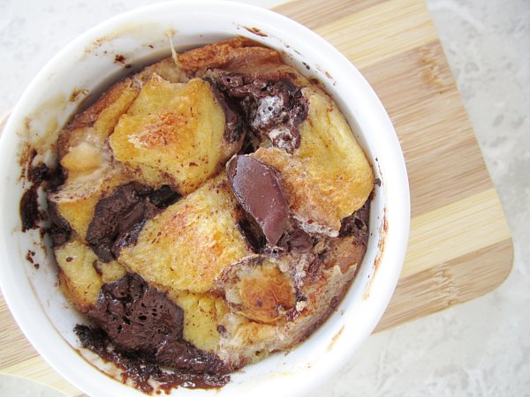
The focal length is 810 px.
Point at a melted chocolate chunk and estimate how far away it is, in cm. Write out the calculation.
Pixel: (147, 336)
Edge pixels: (97, 301), (219, 385)
Size in pixels = sqrt((219 - 97)**2 + (385 - 301)**2) = 148 px
True size ~ 3.4 cm
Distance from the camera = focal length * true size / size in pixels = 810 * 3.4 / 148 = 18.6 cm
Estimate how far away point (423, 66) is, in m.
0.207
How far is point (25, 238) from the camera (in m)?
0.184
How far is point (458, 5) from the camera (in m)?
0.240
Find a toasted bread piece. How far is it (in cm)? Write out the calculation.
Pixel: (322, 168)
Edge pixels: (317, 90), (328, 235)
Size in pixels = sqrt((328 - 317)**2 + (235 - 90)**2) = 145 px
True size ~ 3.2 cm
Distance from the camera = focal length * true size / size in pixels = 810 * 3.2 / 145 = 17.9 cm
